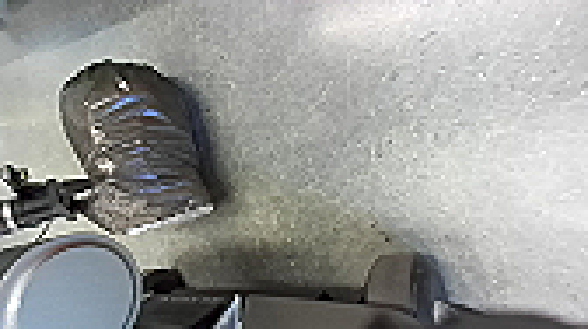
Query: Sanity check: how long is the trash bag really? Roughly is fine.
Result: 28 cm
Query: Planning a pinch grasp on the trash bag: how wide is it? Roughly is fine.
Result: 19 cm
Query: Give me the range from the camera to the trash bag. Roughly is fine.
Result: 52 cm
